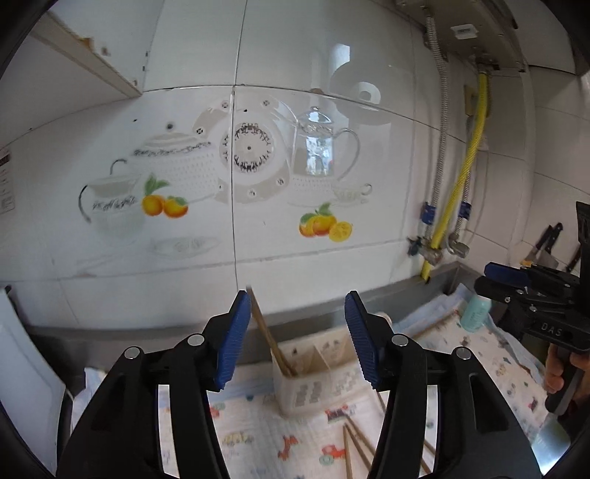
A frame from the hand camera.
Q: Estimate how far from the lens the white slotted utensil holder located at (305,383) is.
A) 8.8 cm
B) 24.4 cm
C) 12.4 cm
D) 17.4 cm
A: B
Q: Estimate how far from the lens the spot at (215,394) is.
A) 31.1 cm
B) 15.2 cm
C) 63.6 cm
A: A
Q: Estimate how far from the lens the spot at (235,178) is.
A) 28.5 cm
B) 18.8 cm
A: A
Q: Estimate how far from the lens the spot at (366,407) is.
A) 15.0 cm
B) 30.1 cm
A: B
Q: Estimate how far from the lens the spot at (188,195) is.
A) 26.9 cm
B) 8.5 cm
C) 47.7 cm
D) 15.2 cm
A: A
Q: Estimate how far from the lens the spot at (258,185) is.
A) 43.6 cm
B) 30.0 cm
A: B
